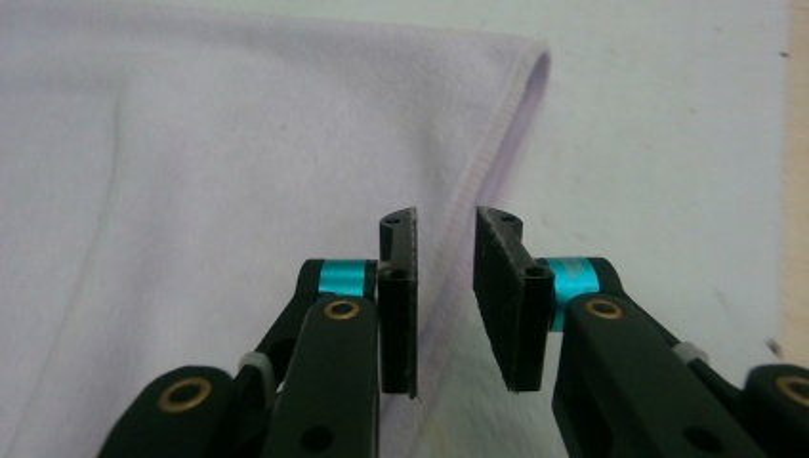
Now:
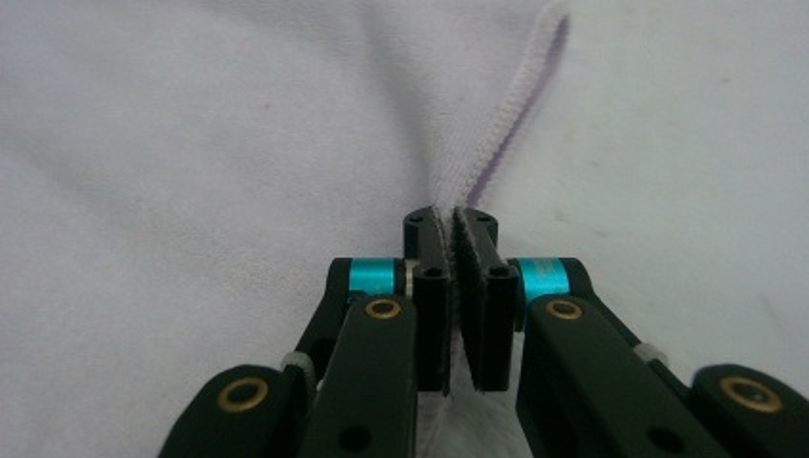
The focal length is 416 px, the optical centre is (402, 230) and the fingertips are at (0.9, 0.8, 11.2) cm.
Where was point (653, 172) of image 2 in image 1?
[628, 187]
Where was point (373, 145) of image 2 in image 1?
[364, 162]
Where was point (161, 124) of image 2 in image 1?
[196, 141]
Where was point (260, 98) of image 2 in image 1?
[278, 121]
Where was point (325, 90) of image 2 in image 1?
[332, 115]
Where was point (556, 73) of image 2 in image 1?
[541, 102]
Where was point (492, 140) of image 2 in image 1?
[486, 159]
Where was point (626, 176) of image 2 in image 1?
[605, 190]
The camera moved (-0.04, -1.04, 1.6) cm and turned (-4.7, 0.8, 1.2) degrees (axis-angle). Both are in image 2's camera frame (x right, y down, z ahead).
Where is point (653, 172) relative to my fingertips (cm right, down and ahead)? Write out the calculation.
In image 1: (628, 187)
Lens distortion: small
Without the rotation = (628, 187) rotated by (4.7, -0.8, -1.2) degrees = (622, 148)
Shift in x = 622 - 653 = -31 px
Pixels from centre = 622 - 402 = 220 px
Depth = (focal length × move right - pixels from centre × move ahead) / shift = (416 × (-0.04) - 220 × 1.6) / (-31) = (-16.64 - 352) / (-31) = -368.64 / (-31) = 11.9 cm
Right of the camera = (x - centre x) × depth / focal length = (653 - 402) × 11.9 / 416 = 7.2 cm
Down from the camera = (y - centre y) × depth / focal length = (172 - 230) × 11.9 / 416 = -1.7 cm
From the fingertips = (right, down, depth) - fingertips = (7.2, -1.7, 11.9) - (0.9, 0.8, 11.2) = (6.3, -2.5, 0.7) cm
Would the fingertips close on that exact spot? no
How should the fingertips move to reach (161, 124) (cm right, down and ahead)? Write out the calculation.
In image 1: (196, 141)
Lens distortion: small
Without the rotation = (196, 141) rotated by (4.7, -0.8, -1.2) degrees = (182, 108)
Shift in x = 182 - 161 = 21 px
Pixels from centre = 182 - 402 = -220 px
Depth = (focal length × move right - pixels from centre × move ahead) / shift = (416 × (-0.04) - (-220) × 1.6) / 21 = (-16.64 - (-352)) / 21 = 335.36 / 21 = 16.0 cm
Right of the camera = (x - centre x) × depth / focal length = (161 - 402) × 16.0 / 416 = -9.3 cm
Down from the camera = (y - centre y) × depth / focal length = (124 - 230) × 16.0 / 416 = -4.1 cm
From the fingertips = (right, down, depth) - fingertips = (-9.3, -4.1, 16.0) - (0.9, 0.8, 11.2) = (-10.2, -4.9, 4.8) cm
Would the fingertips close on that exact spot? no
